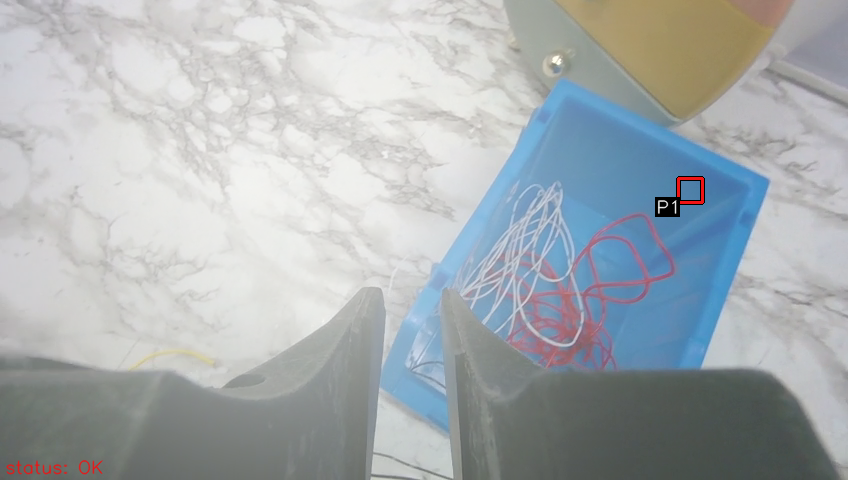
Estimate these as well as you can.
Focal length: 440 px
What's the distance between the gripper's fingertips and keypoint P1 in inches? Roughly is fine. 10 inches
